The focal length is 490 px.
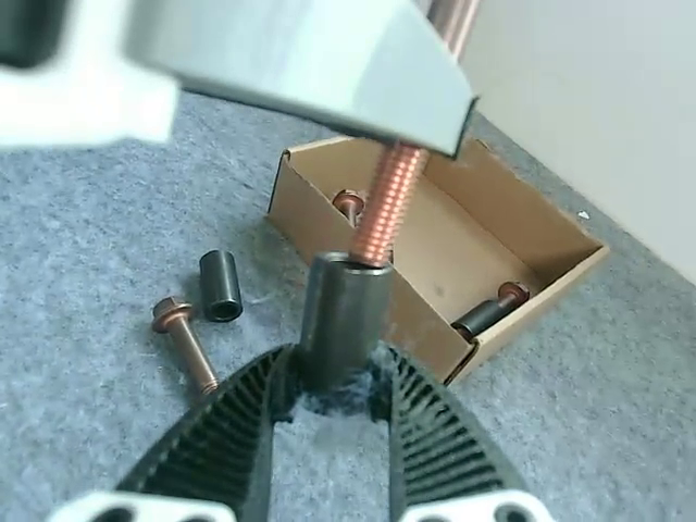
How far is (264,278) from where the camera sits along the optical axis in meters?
0.268

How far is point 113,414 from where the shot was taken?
19.6 centimetres

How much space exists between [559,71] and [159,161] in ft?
1.166

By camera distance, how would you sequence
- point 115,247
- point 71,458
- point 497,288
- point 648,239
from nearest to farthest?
point 71,458, point 115,247, point 497,288, point 648,239

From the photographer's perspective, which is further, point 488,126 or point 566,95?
point 488,126

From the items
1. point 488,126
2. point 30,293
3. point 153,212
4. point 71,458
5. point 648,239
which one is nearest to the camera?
point 71,458

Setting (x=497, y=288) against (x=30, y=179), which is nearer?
(x=30, y=179)

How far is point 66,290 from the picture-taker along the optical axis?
0.743ft

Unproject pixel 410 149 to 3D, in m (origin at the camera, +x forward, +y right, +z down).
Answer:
(0.097, 0.010, -0.022)

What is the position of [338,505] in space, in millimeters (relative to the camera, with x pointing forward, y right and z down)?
(200, -9, 99)

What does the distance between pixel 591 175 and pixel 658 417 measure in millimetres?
237

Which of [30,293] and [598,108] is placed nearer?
[30,293]

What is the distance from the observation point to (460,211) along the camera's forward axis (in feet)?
1.212

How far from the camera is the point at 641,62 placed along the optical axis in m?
0.401

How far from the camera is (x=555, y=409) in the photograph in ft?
0.893

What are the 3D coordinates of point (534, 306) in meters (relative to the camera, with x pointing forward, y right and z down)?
(0.246, 0.087, 0.022)

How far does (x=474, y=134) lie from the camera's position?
18.82 inches

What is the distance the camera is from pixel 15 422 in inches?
7.22

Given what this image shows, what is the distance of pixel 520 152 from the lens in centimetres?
48.2

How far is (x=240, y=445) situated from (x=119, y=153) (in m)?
0.264

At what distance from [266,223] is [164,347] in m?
0.103

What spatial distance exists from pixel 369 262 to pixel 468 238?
0.260m

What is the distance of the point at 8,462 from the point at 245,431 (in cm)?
13.8
